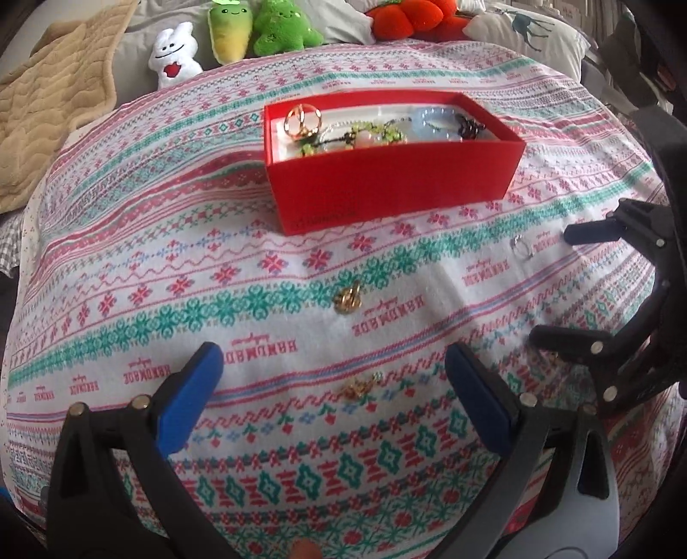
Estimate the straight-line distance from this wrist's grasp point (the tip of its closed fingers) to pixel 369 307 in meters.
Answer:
0.03

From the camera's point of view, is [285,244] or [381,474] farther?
[285,244]

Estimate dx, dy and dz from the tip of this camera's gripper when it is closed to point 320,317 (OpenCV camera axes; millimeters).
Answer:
(-6, -11, 4)

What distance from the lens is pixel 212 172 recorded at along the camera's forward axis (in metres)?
0.20

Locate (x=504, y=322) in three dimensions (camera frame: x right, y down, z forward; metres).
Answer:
(0.096, 0.028, 0.122)

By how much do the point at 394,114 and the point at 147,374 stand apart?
24.6 centimetres

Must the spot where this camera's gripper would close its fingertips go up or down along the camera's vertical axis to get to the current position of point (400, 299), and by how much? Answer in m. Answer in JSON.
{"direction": "up", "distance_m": 0.020}

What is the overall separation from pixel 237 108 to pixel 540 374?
40.7 centimetres

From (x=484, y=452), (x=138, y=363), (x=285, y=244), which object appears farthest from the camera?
(x=285, y=244)

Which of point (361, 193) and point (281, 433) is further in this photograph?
point (361, 193)

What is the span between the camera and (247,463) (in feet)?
0.29

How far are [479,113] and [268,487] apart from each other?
287mm

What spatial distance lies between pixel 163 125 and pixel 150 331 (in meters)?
0.32

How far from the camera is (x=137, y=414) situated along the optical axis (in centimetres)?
5.4

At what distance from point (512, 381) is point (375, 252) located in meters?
0.11

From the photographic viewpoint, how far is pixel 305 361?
0.12 m

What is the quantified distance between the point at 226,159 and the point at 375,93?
0.454 feet

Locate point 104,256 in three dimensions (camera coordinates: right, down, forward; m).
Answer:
(-0.179, -0.011, 0.150)

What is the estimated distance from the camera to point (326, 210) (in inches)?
6.24

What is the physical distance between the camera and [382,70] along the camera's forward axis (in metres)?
0.32

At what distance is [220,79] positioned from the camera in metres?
0.31

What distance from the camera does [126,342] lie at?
0.373 ft

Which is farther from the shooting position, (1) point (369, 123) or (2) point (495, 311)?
(1) point (369, 123)

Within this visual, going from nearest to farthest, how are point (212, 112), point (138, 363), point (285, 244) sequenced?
point (138, 363) < point (285, 244) < point (212, 112)

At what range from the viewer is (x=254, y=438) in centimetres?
9.7

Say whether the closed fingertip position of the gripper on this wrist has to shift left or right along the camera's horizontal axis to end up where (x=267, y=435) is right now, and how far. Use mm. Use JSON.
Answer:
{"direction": "left", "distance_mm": 28}

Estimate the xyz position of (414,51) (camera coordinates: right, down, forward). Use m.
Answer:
(0.155, -0.410, 0.349)
